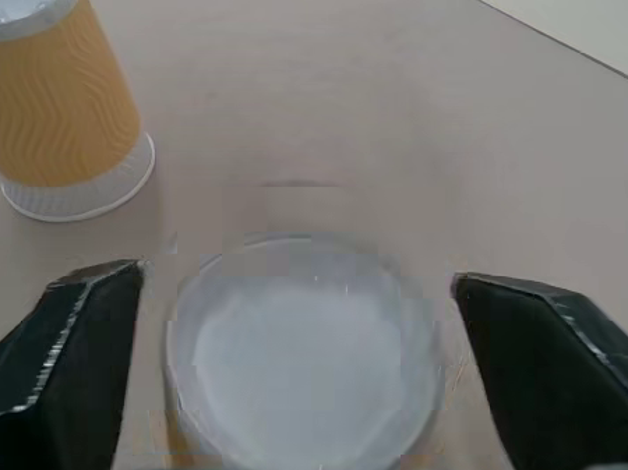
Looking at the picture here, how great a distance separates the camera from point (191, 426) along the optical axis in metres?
0.093

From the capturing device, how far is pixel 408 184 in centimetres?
24.3

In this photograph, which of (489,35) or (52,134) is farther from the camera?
(489,35)

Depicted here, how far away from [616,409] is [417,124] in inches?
8.52

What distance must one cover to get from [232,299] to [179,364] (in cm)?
1.6

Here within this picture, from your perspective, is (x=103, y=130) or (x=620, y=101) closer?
(x=103, y=130)

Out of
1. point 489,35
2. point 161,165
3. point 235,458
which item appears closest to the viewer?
point 235,458

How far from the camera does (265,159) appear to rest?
253 millimetres

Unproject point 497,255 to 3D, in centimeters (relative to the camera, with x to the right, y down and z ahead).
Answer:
(6.9, 0.8, 21.7)

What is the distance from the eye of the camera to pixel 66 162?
0.205 metres

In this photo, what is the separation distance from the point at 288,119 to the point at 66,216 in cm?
11.5

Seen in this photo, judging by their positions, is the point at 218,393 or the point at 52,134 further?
the point at 52,134

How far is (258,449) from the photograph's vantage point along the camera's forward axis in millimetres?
90

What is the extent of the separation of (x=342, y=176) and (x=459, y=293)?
0.141 m

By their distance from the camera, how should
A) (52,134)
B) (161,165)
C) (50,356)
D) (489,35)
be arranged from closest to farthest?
(50,356) → (52,134) → (161,165) → (489,35)

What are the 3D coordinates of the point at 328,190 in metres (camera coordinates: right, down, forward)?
(0.006, -0.019, 0.240)

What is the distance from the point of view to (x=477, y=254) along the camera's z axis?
0.712 ft

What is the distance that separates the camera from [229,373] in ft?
0.324

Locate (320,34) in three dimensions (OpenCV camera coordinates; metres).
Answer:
(0.003, -0.116, 0.324)

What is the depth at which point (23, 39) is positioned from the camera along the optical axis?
17.3 centimetres

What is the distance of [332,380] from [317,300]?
17 mm

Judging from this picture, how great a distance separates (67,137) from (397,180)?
0.445 ft

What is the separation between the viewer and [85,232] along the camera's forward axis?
0.223 m
